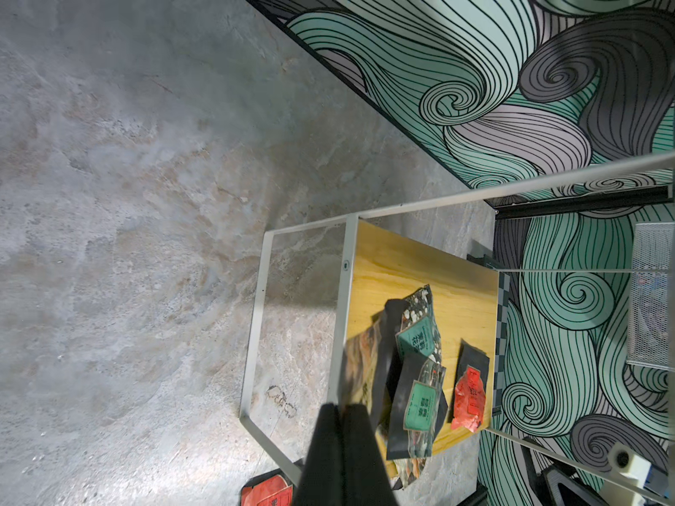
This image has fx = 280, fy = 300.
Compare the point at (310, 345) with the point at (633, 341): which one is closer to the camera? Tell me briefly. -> Closer: the point at (310, 345)
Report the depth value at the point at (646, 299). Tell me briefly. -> It's roughly 555 mm from the lens.
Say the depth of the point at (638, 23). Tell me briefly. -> It's roughly 327 mm from the lens.
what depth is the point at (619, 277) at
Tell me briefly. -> Somewhere near 653 mm.
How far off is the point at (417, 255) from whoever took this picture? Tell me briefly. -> It's 270 mm away.
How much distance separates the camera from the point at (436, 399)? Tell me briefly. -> About 272 mm from the camera.
